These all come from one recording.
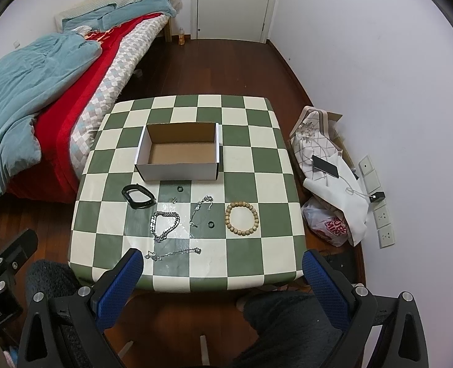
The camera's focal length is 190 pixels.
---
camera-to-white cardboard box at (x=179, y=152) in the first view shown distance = 467 millimeters
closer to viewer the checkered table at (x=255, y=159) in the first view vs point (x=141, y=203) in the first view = point (x=141, y=203) in the first view
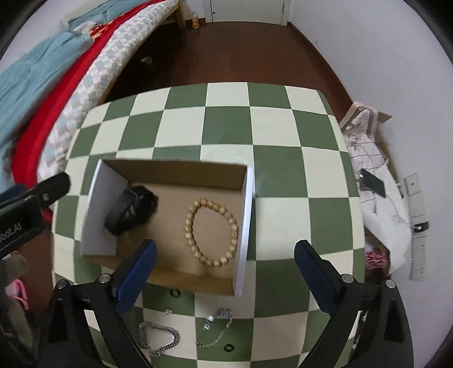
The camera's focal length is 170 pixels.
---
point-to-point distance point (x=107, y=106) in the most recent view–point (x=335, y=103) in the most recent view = 1165 millimeters
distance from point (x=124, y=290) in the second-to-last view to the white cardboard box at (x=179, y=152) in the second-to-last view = 420 millimeters
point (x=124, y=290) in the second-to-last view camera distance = 73 millimeters
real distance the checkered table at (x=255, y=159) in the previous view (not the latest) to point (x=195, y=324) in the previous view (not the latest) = 687 millimeters
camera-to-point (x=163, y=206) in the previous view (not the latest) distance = 401 millimeters
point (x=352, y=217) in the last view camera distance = 210 millimeters
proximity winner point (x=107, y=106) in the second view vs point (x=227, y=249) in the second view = point (x=227, y=249) in the second view
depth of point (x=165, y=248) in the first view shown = 359 millimeters
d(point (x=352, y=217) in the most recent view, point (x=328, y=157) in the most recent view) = 100 millimeters
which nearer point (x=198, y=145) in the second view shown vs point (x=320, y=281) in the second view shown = point (x=320, y=281) in the second view shown
